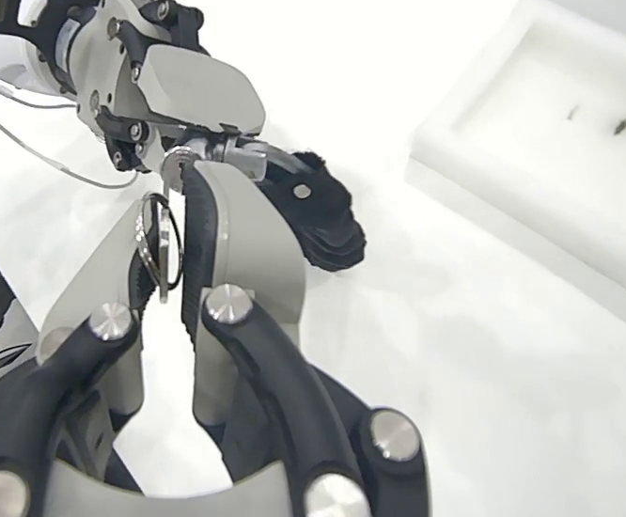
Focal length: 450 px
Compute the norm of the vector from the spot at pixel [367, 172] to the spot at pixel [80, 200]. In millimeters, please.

Somewhere around 324 mm.

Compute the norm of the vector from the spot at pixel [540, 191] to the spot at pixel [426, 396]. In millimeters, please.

Somewhere around 194 mm.

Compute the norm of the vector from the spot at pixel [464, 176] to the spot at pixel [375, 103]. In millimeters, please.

Somewhere around 117 mm.

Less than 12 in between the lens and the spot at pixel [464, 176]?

no

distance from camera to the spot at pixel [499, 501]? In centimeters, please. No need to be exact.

The depth is 41 cm.

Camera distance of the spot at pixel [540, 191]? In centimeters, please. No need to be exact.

Maybe 42 cm.

